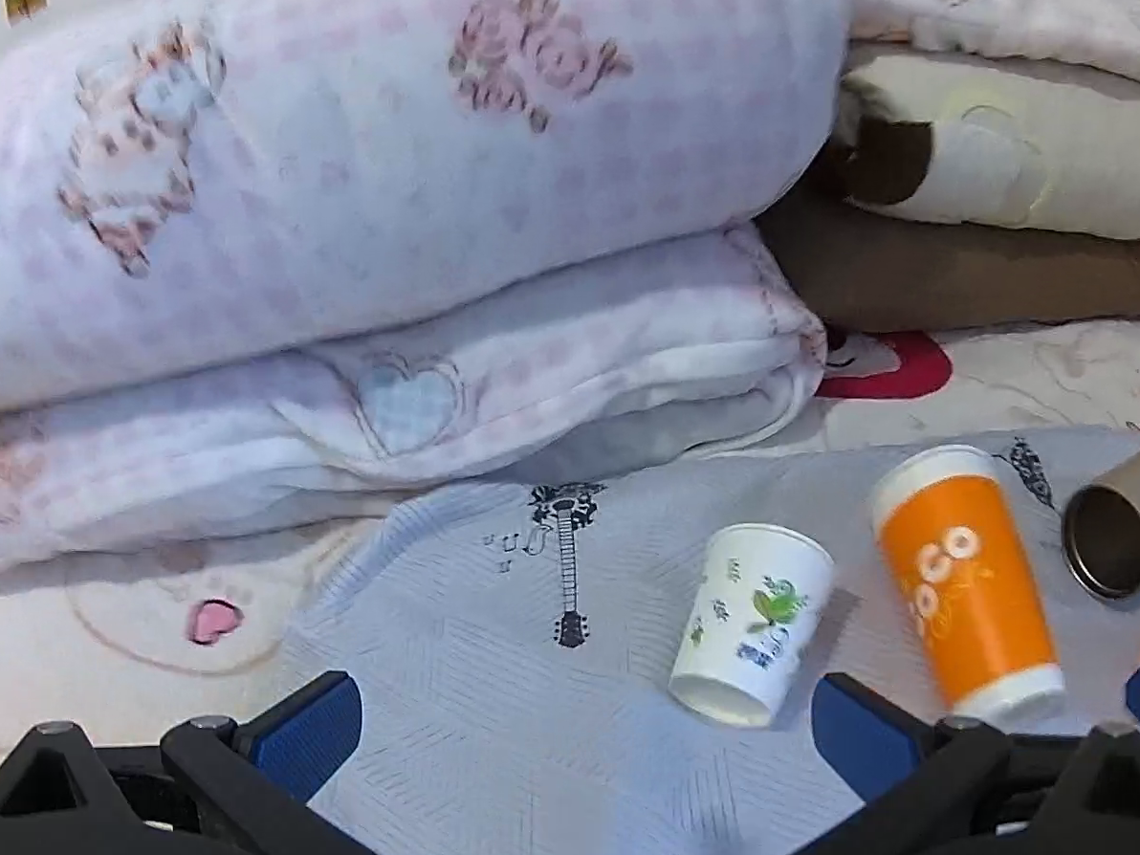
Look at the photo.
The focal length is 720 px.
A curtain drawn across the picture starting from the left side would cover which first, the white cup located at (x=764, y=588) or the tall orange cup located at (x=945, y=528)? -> the white cup
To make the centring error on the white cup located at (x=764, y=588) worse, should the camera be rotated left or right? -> left
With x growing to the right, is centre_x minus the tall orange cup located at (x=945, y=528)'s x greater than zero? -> no
